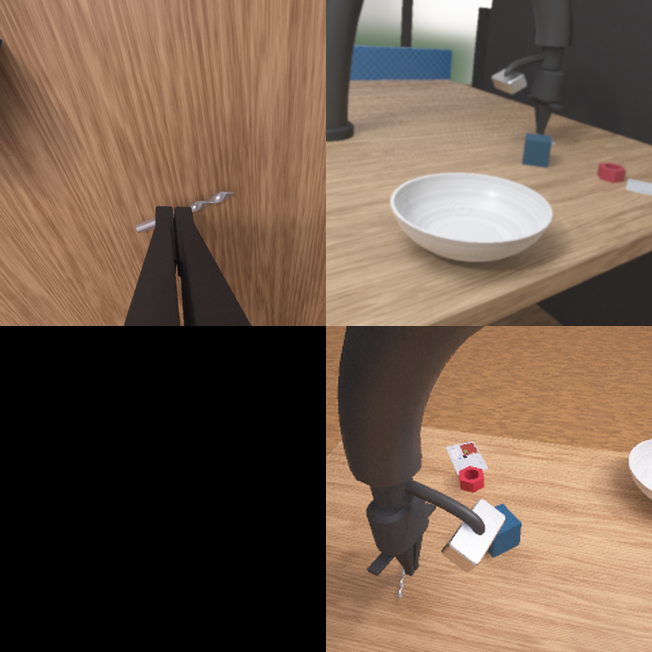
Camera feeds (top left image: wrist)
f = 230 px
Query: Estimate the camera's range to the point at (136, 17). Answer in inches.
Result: 3.6
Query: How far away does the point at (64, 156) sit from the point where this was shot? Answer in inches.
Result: 4.8
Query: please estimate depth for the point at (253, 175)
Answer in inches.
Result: 5.1
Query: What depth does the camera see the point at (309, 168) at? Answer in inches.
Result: 5.0
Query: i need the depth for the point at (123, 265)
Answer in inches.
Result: 6.5
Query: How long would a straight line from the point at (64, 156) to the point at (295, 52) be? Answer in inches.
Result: 4.7
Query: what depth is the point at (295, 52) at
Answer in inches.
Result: 3.9
